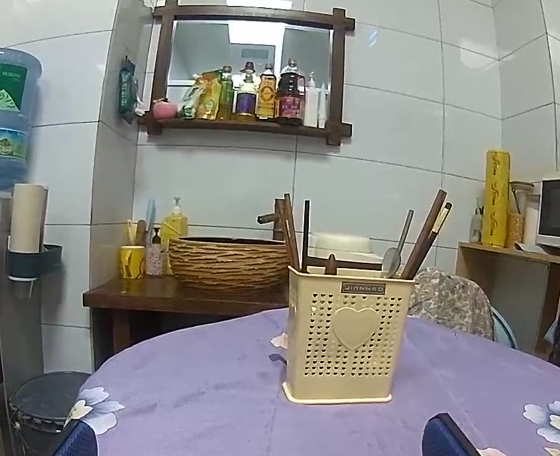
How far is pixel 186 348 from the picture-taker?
0.608 meters

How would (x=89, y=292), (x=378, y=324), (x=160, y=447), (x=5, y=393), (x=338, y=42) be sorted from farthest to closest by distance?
(x=338, y=42), (x=89, y=292), (x=5, y=393), (x=378, y=324), (x=160, y=447)

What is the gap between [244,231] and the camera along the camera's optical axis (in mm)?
1507

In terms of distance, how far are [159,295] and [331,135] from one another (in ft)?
2.813

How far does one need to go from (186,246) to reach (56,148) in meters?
0.496

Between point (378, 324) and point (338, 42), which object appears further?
point (338, 42)

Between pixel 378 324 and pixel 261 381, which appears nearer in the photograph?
pixel 378 324

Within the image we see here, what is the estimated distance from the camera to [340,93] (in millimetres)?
1495

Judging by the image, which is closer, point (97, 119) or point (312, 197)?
point (97, 119)

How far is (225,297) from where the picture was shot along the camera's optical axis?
3.465ft

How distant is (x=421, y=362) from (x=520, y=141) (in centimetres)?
125.9

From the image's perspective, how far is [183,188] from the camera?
1.488 metres

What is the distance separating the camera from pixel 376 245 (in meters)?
1.547

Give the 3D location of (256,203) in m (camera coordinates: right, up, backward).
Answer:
(-0.087, 0.092, -1.510)

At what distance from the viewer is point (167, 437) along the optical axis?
338 millimetres

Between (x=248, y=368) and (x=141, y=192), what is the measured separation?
1.100 meters

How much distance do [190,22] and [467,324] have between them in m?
1.486

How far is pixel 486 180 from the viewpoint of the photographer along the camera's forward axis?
1402 mm

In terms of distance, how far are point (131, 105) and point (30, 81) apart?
0.350 m

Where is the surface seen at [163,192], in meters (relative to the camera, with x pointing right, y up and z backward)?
(-0.432, 0.140, -1.481)

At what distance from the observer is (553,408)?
1.424 ft

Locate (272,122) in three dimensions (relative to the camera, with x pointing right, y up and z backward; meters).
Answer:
(-0.023, 0.379, -1.426)

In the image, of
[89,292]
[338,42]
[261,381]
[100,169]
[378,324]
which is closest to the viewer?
[378,324]
